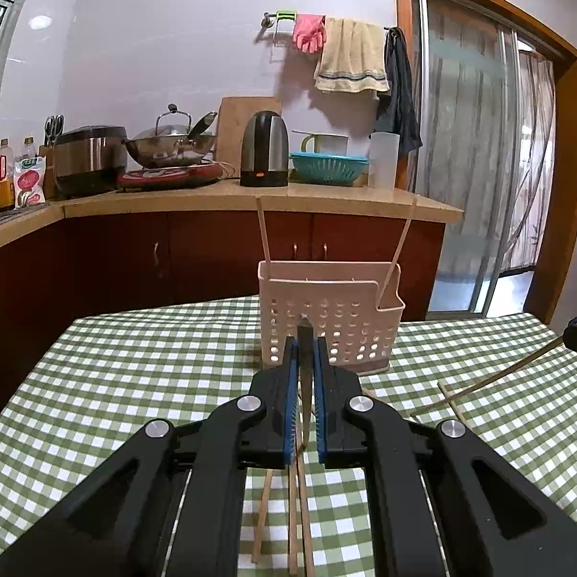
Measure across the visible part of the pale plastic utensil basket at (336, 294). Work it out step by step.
Physical size ≈ 17.9 cm
Edge pixels: (260, 316), (401, 318)
Apparent size = √((401 - 260)² + (318 - 316)²) = 141 px
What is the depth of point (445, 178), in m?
1.492
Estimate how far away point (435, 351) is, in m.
0.447
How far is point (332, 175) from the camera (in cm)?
96.4
